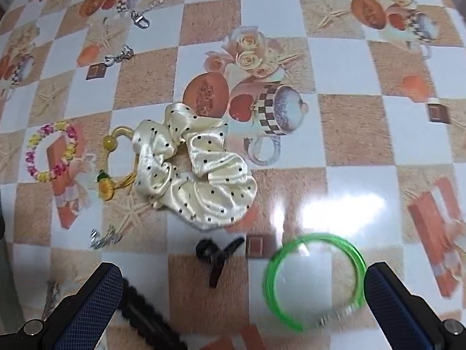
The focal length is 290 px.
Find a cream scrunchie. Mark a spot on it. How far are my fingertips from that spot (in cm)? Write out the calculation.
Where the fingertips would meet: at (244, 263), depth ≈ 12.9 cm
Cream scrunchie: at (215, 201), depth ≈ 20.9 cm
Ahead = object depth − fingertip depth = 20.9 − 12.9 = 8.0 cm
Right of the fingertips ≈ -2.1 cm
Down from the fingertips ≈ -2.4 cm
Distance = √(ahead² + right² + down²) = √(8.0² + (-2.1)² + (-2.4)²) = 8.6 cm
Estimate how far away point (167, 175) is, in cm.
20.3
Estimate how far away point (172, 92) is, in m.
0.252
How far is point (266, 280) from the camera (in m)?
0.211
